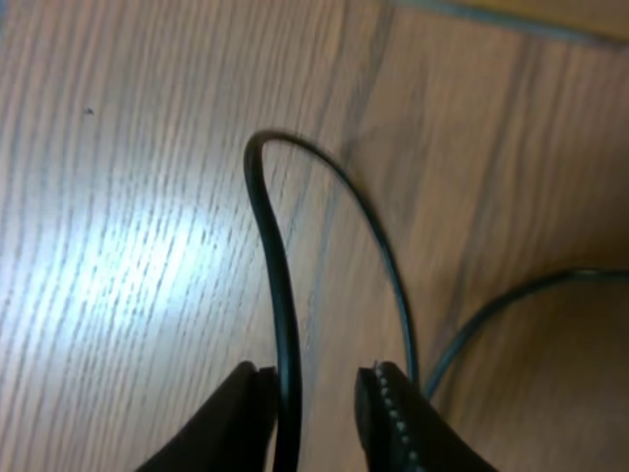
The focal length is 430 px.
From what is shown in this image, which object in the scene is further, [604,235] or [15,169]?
[15,169]

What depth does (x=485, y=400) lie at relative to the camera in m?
0.209

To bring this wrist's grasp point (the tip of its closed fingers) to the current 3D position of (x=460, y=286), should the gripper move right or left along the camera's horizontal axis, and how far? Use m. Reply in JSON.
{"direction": "right", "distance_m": 0.072}

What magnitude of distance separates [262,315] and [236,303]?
0.048 ft

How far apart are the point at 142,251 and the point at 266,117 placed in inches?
3.71

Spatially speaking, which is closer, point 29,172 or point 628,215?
point 628,215

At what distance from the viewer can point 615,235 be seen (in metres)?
0.202

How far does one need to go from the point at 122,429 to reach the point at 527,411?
20.8 cm

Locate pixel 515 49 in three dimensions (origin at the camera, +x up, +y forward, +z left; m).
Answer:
(0.090, 0.203, -0.097)

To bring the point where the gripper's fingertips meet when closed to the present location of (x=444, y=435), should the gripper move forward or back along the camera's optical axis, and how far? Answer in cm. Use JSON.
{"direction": "back", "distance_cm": 3.3}

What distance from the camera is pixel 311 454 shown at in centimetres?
21.7

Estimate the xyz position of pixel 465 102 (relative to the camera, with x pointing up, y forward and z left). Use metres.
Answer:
(0.065, 0.206, -0.074)

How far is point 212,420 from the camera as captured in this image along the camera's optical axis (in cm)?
6.7

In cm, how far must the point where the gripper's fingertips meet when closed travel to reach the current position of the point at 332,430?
13.7

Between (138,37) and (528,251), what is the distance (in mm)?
224

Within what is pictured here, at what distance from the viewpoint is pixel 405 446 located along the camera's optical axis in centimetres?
6.5

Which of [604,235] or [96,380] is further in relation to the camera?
[96,380]

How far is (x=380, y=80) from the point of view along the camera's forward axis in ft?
0.685

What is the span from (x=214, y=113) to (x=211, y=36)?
0.129ft

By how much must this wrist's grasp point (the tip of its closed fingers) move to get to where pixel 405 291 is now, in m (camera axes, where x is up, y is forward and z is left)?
(0.006, 0.115, -0.045)

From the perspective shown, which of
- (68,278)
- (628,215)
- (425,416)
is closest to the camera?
(425,416)

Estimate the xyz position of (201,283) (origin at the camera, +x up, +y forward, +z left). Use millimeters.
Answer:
(-25, 219, 58)

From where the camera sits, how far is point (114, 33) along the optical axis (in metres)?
0.220

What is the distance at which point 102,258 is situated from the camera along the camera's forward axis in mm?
223

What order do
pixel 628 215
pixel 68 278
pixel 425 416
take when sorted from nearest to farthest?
1. pixel 425 416
2. pixel 628 215
3. pixel 68 278

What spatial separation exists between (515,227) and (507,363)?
0.067 metres

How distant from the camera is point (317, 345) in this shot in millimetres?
215
